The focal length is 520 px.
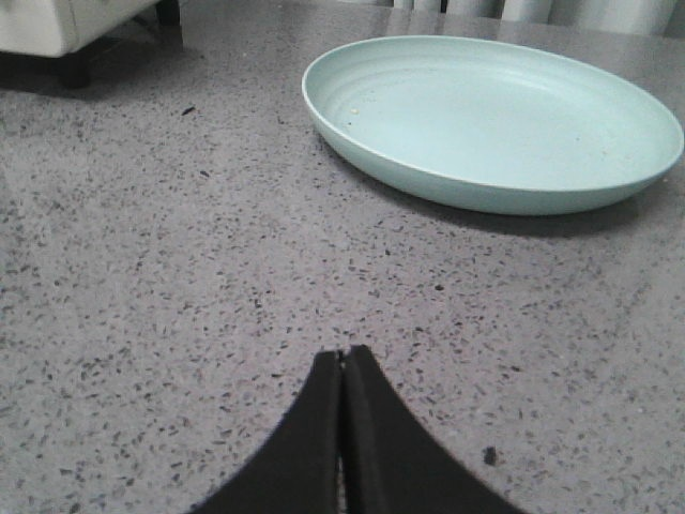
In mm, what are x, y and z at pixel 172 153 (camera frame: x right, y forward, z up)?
(-90, 271, 48)

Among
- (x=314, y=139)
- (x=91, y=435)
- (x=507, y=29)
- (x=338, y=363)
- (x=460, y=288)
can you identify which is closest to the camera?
(x=338, y=363)

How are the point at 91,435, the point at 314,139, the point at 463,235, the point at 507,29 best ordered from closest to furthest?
the point at 91,435
the point at 463,235
the point at 314,139
the point at 507,29

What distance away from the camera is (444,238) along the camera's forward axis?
0.759ft

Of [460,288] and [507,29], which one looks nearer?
[460,288]

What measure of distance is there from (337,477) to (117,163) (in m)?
0.23

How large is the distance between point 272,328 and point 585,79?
27.5 centimetres

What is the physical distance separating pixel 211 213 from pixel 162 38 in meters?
0.25

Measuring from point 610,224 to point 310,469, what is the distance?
0.732 ft

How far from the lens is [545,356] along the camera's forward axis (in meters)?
0.18

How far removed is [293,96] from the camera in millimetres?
343

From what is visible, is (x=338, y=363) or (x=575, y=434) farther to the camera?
(x=575, y=434)

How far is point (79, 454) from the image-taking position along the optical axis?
0.464 ft

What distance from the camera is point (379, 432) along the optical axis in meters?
0.08

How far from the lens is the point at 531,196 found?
213mm

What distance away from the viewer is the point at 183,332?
178mm

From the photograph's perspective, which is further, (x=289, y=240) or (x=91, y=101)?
(x=91, y=101)

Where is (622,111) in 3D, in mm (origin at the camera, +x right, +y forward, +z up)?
(165, 317, 80)

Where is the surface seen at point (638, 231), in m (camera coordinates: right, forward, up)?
(0.136, 0.246, 0.007)

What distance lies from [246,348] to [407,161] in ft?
0.47

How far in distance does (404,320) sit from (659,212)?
0.16 metres

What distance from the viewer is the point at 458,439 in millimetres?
154

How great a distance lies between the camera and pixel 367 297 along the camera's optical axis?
0.650 feet
